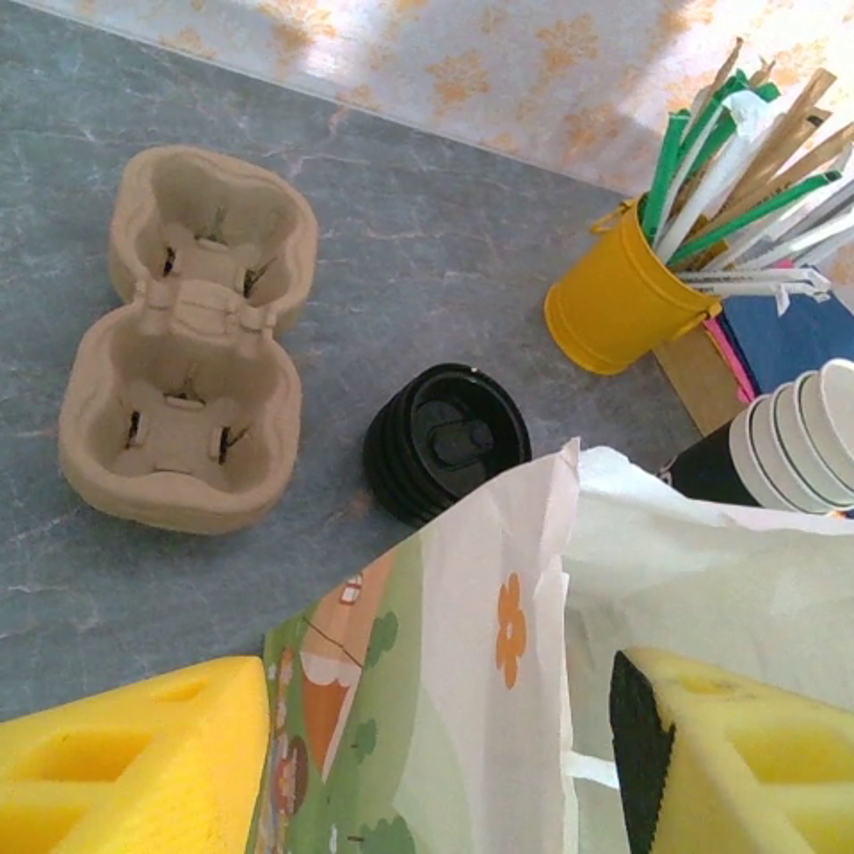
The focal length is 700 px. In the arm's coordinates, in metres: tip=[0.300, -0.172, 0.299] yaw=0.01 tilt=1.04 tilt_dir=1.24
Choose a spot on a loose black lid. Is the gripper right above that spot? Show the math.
Loose black lid: pixel (445, 442)
Spot straight below the gripper: (135, 773)
Error right in the image ≈ 0.132 m
Error up in the image ≈ 0.176 m
Image right, in the arm's axes = (cos(yaw), sin(yaw)) = (cos(0.01), sin(0.01)) = (1.000, 0.010)
Image up, in the arm's axes = (-sin(yaw), cos(yaw)) = (-0.010, 1.000)
Move = error right · image right + error up · image up = 0.132 · (1.000, 0.010) + 0.176 · (-0.010, 1.000) = (0.130, 0.177) m
Goal = tip + move = (0.300, -0.172) + (0.130, 0.177) = (0.430, 0.005) m
Distance to move = √(0.130² + 0.177²) = 0.220 m
Lined up (within 0.02 m)? 0.220 ≥ 0.02, so no
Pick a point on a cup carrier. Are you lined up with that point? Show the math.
Cup carrier: pixel (189, 338)
Spot straight below the gripper: (135, 773)
Error right in the image ≈ -0.020 m (measured in the arm's xy plane; from this camera angle, the point appears right of the landing spot)
Error up in the image ≈ 0.191 m
Image right, in the arm's axes = (cos(yaw), sin(yaw)) = (cos(0.01), sin(0.01)) = (1.000, 0.010)
Image up, in the arm's axes = (-sin(yaw), cos(yaw)) = (-0.010, 1.000)
Move = error right · image right + error up · image up = -0.020 · (1.000, 0.010) + 0.191 · (-0.010, 1.000) = (-0.022, 0.191) m
Goal = tip + move = (0.300, -0.172) + (-0.022, 0.191) = (0.278, 0.019) m
Distance to move = √((-0.022)² + 0.191²) = 0.192 m
Lined up (within 0.02 m)? 0.192 ≥ 0.02, so no
